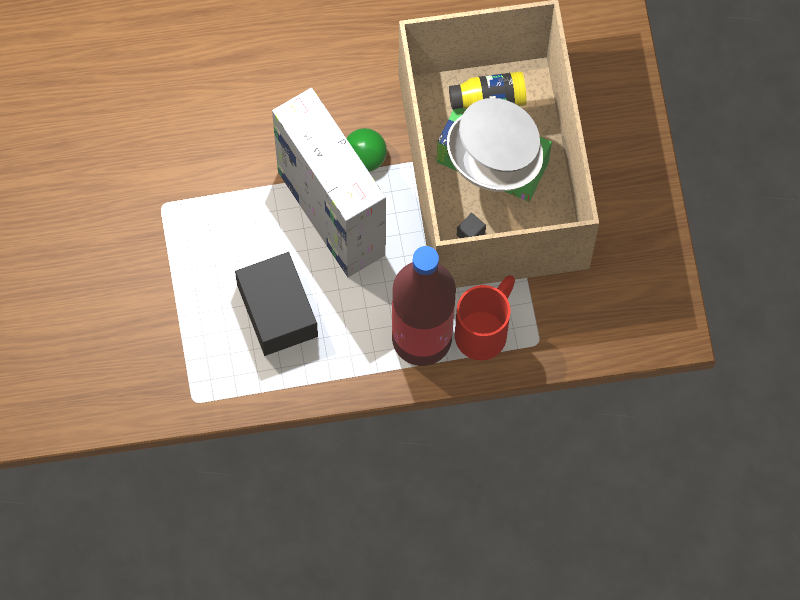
**What's the depth to the bottle at pixel (489, 89)?
[A] 175cm
[B] 86cm
[C] 354cm**
C

**Is the spot at pixel (41, 193) nearer than 200cm to the camera or not?
[A] No
[B] Yes**
A

**what is distance of the ball at pixel (368, 147) to the camera
[A] 626cm
[B] 358cm
[C] 1914cm
[D] 1094cm**
B

